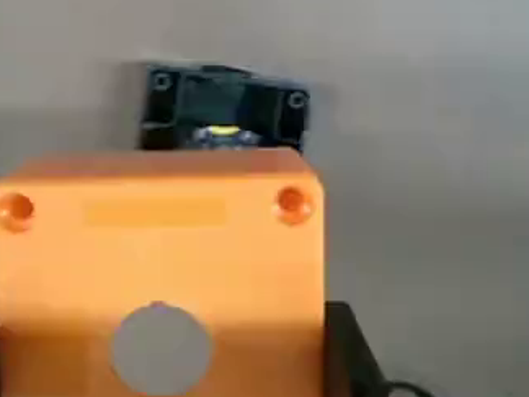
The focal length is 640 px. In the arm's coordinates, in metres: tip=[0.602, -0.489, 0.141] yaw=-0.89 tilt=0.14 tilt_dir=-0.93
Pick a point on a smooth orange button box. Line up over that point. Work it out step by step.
Smooth orange button box: pixel (168, 254)
Spot straight below the gripper: (168, 319)
Error right in the image ≈ -0.001 m
Error up in the image ≈ 0.024 m
Image right, in the arm's axes = (cos(yaw), sin(yaw)) = (cos(-0.89), sin(-0.89)) = (0.629, -0.777)
Image up, in the arm's axes = (-sin(yaw), cos(yaw)) = (0.777, 0.629)
Move = error right × image right + error up × image up = -0.001 × (0.629, -0.777) + 0.024 × (0.777, 0.629) = (0.018, 0.016) m
New position = tip + move = (0.602, -0.489) + (0.018, 0.016) = (0.620, -0.473) m
Length of the move = √(0.018² + 0.016²) = 0.024 m
Lined up already (within 0.02 m)? 0.024 ≥ 0.02, so no
